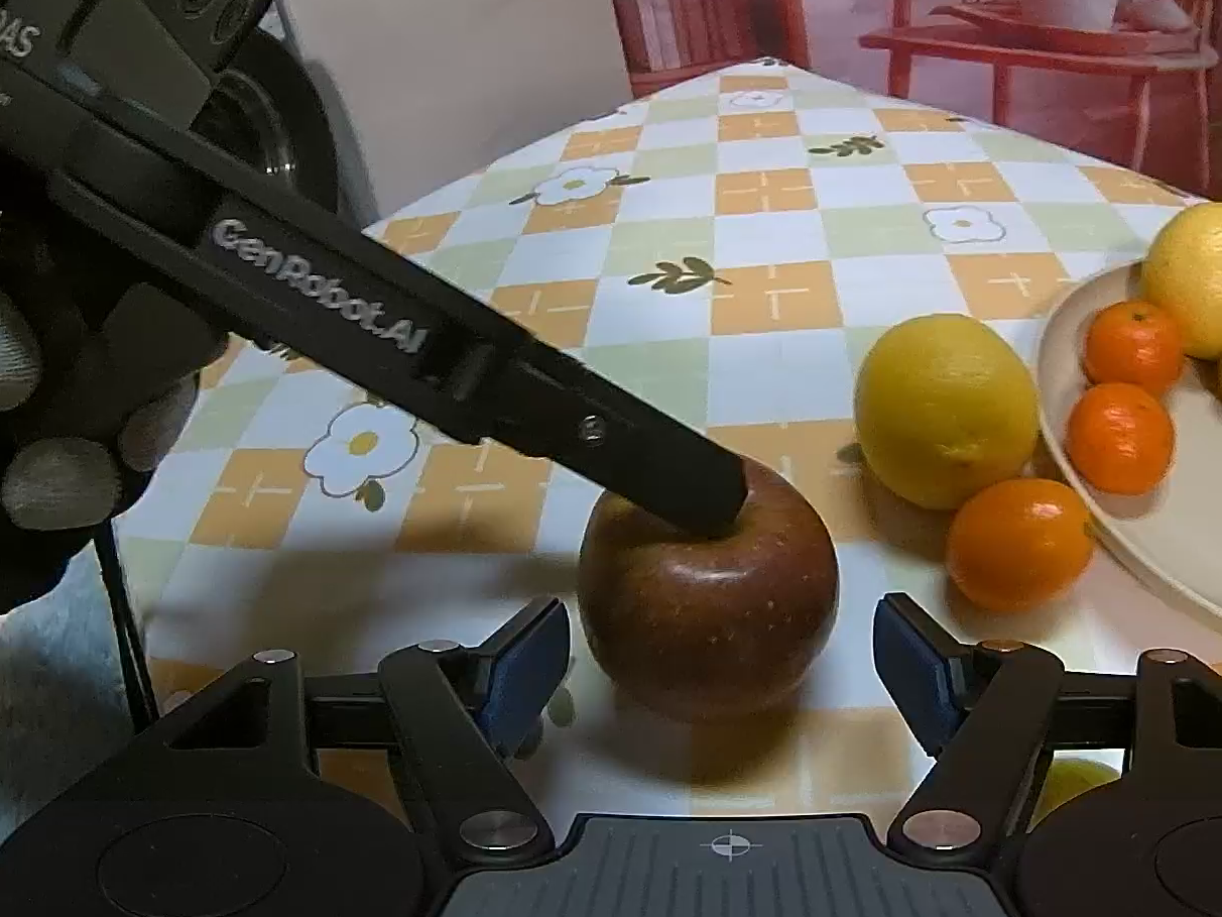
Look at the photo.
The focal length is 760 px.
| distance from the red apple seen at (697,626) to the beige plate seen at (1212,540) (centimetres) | 17.1 |
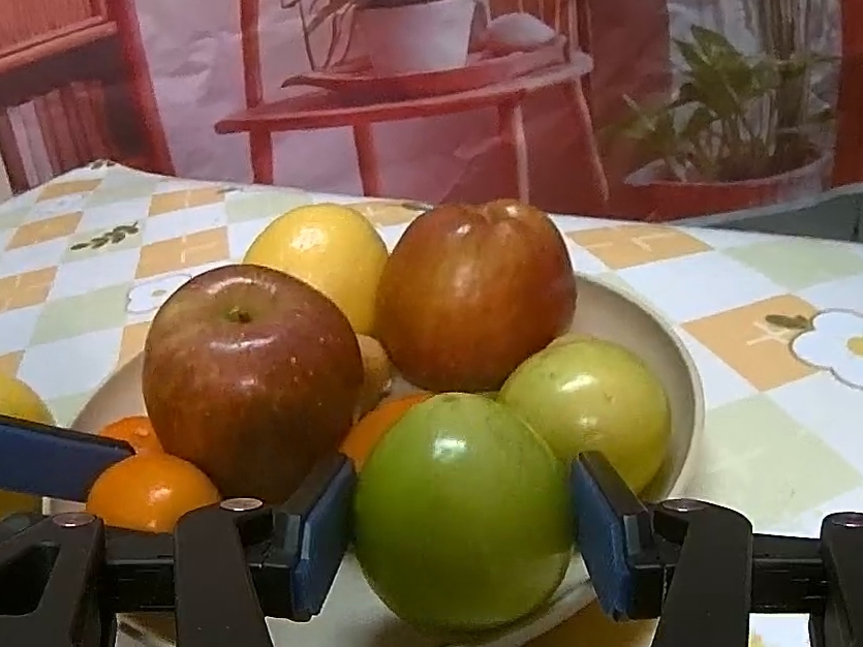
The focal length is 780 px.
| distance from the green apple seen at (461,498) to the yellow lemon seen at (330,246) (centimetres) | 15.5 |
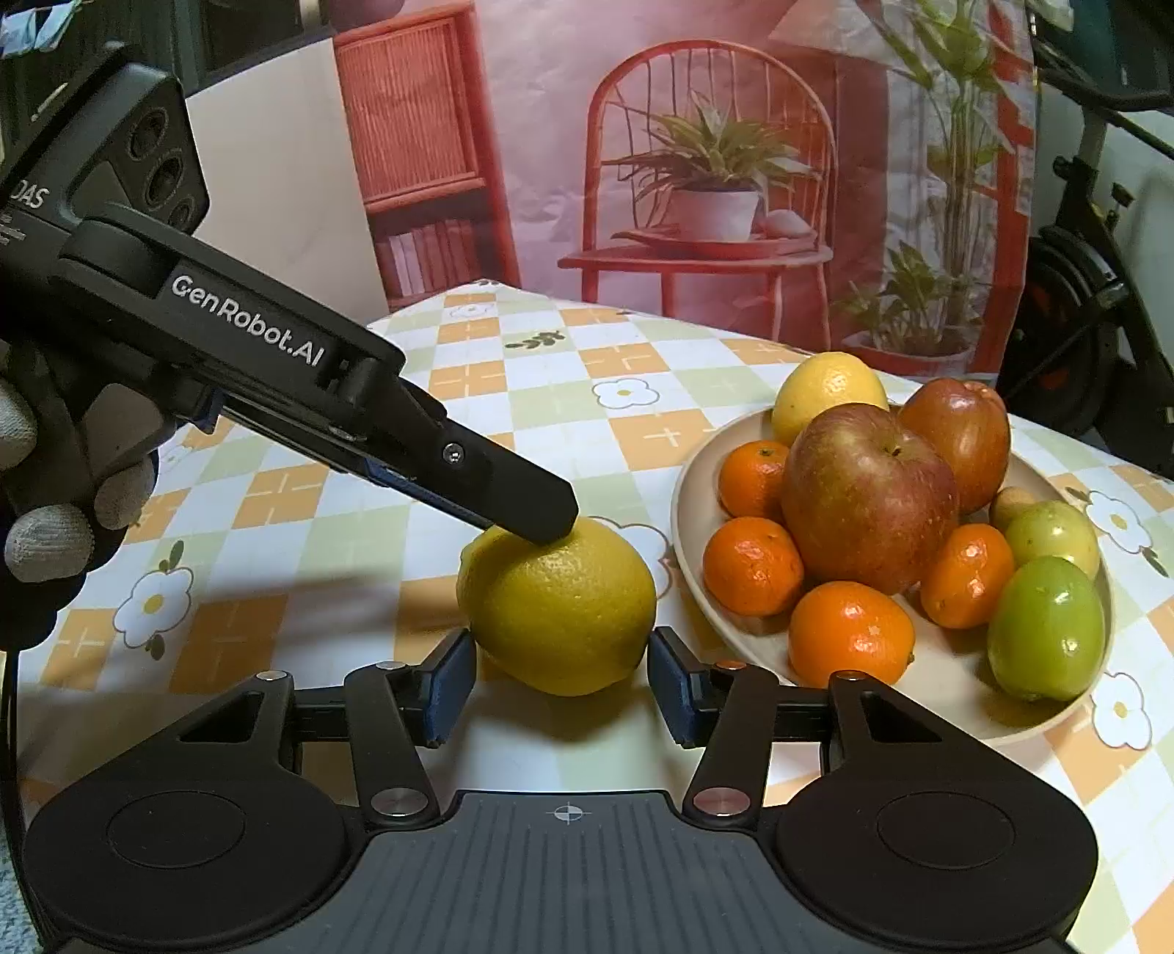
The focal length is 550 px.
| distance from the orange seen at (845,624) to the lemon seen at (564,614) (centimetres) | 8.4 |
